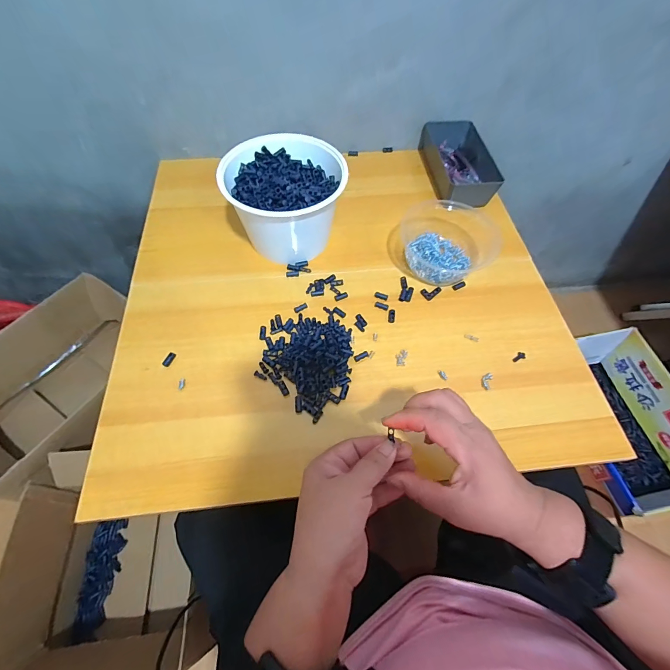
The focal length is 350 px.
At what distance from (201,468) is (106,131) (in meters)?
0.59

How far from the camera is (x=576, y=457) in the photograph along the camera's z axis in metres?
0.40

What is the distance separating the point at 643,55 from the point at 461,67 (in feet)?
1.08

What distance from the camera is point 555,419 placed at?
0.42 meters

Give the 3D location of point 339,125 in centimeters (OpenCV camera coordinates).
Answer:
(0.9, -37.3, 63.0)

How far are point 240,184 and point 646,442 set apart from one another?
1.07 metres

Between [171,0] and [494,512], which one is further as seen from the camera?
[171,0]

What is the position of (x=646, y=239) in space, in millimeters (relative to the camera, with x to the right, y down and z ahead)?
(988, -304, 1121)

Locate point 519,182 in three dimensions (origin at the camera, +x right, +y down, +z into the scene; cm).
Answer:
(41.7, -34.5, 79.8)

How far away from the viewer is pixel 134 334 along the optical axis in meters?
0.46

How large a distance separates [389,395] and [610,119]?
0.75 meters

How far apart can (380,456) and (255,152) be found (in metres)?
0.44

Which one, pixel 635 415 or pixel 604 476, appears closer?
pixel 604 476

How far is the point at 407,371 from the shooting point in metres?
0.44

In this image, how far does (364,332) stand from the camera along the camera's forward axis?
1.533 feet

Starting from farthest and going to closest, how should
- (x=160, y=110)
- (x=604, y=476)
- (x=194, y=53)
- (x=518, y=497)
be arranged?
(x=604, y=476) → (x=160, y=110) → (x=194, y=53) → (x=518, y=497)

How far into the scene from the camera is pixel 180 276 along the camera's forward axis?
0.51 m

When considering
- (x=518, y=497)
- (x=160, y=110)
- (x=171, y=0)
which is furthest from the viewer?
(x=160, y=110)

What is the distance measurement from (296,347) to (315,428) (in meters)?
0.11

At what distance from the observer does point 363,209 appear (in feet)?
1.94

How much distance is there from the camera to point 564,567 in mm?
264

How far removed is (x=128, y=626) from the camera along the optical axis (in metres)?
0.68

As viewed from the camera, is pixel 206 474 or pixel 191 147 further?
pixel 191 147
